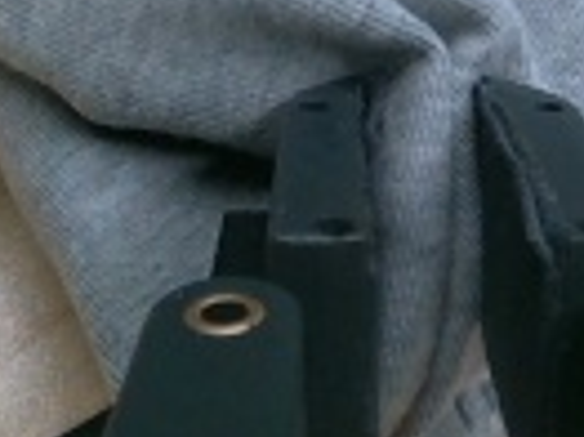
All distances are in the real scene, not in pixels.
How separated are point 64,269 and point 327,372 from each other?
35 millimetres

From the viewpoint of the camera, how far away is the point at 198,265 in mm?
99

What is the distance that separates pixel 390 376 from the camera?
9.4cm

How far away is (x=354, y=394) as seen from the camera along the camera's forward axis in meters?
0.08

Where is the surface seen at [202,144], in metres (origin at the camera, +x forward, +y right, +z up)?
(0.102, -0.009, 0.008)

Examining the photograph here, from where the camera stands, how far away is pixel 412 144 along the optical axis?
0.09 meters

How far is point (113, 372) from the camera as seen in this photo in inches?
3.91

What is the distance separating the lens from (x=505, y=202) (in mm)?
85

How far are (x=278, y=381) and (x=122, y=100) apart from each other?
4.1 centimetres

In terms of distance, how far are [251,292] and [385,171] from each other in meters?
0.03

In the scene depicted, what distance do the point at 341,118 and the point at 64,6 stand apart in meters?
0.03

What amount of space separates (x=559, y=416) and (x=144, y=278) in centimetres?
4.2

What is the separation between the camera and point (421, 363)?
3.75 inches

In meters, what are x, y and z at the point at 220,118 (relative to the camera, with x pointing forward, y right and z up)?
(0.095, -0.007, 0.010)

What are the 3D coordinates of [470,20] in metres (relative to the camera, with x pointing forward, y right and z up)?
(0.094, 0.018, 0.020)

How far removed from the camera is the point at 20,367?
0.396ft

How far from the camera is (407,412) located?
0.321 feet
